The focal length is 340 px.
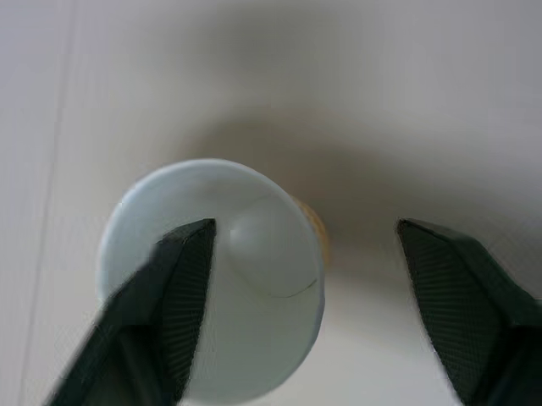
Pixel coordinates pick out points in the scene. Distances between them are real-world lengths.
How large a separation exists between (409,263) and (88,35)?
8.95 inches

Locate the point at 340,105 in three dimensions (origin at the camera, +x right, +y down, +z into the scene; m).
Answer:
(0.032, -0.047, 0.157)

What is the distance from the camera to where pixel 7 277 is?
0.24m

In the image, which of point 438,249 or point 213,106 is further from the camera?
point 213,106

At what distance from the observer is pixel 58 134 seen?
0.22 meters

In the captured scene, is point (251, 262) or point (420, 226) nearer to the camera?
point (420, 226)

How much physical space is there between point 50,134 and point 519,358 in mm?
259

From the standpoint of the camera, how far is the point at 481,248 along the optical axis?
7.2 centimetres

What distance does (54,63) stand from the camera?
0.711 ft

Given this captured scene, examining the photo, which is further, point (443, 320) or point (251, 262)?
point (251, 262)

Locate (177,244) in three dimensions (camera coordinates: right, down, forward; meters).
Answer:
(-0.021, 0.009, 0.075)

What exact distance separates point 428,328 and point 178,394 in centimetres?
6.3

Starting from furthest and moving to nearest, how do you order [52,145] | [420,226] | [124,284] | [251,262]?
[52,145] > [251,262] > [420,226] > [124,284]

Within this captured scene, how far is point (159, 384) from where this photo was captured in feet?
0.21

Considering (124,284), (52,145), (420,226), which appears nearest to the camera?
(124,284)

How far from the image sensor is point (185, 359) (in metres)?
0.07

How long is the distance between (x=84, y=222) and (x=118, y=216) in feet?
0.43

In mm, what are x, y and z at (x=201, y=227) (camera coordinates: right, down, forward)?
(-18, 6, 90)

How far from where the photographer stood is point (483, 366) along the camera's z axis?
6.4 centimetres

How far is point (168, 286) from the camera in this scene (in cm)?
6.5

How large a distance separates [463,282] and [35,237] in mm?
255

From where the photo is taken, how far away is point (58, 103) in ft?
0.71

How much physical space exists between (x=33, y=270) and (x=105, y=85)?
0.14 meters
